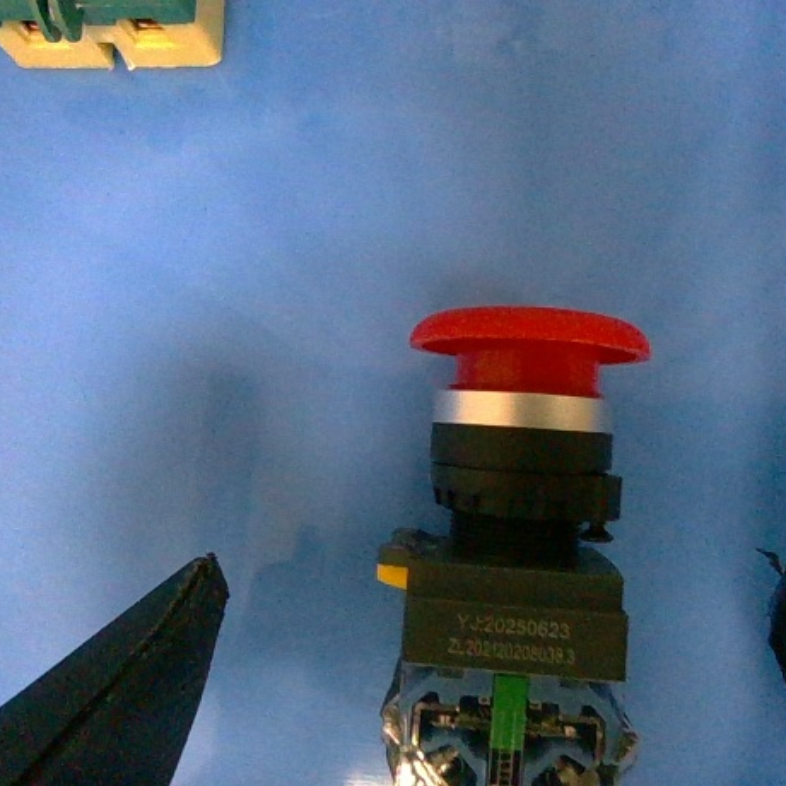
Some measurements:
forward TCP travel left to the green-and-cream block at (94, 26)	2.8 inches
the green-and-cream block at (94, 26) lateral offset from jaws	left: 2.8 inches
